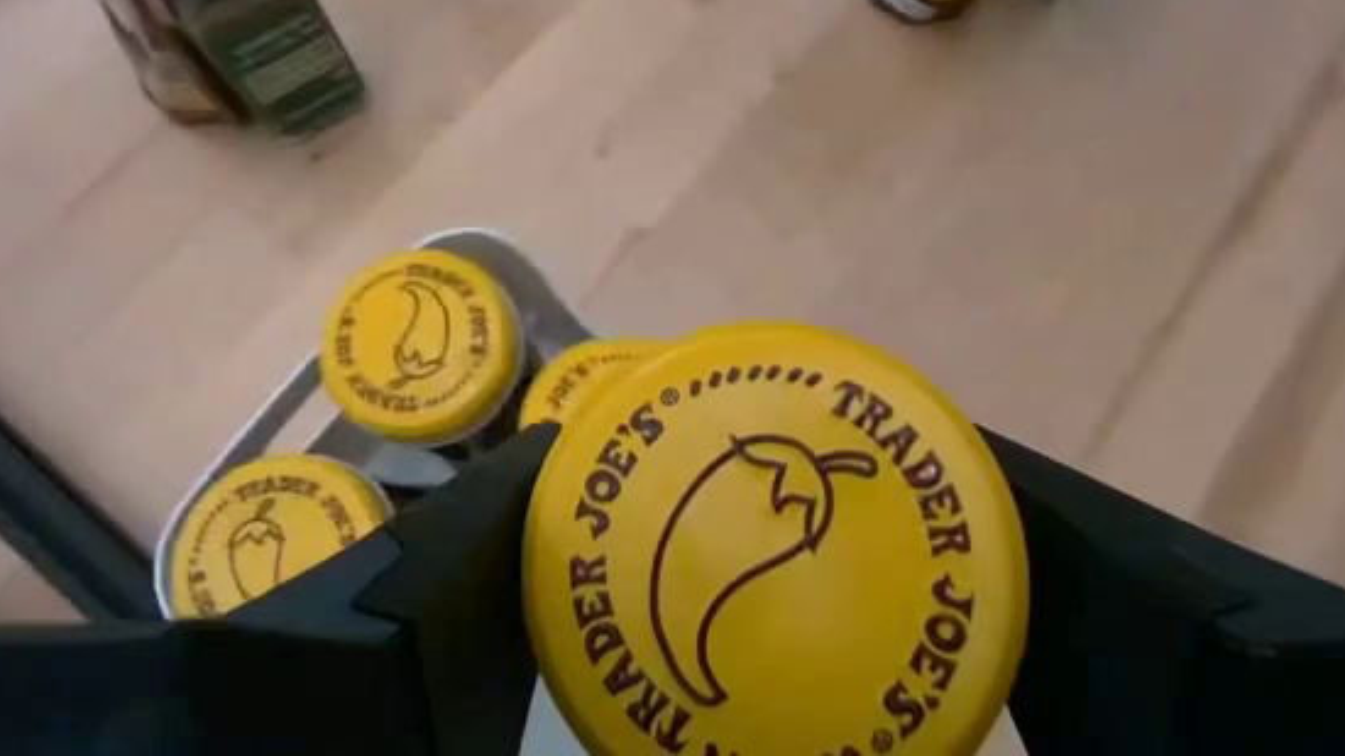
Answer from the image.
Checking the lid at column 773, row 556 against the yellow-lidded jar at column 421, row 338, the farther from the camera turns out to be the yellow-lidded jar.
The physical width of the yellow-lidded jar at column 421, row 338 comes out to 4.7 cm.
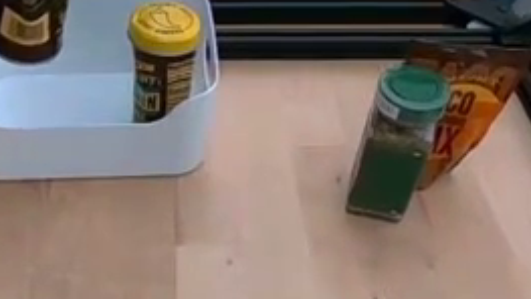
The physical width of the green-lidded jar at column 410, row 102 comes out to 4.4 cm.
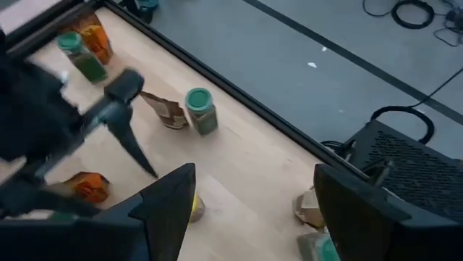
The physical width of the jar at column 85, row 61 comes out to 4.0 cm.
